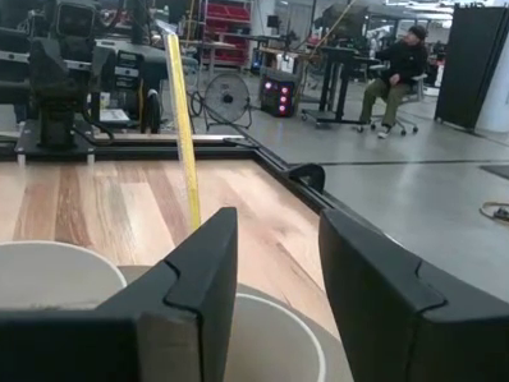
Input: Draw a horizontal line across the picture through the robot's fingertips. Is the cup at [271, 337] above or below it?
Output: Below
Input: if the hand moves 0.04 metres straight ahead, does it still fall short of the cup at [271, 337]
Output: Yes
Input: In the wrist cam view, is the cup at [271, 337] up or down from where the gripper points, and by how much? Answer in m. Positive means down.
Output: +0.123
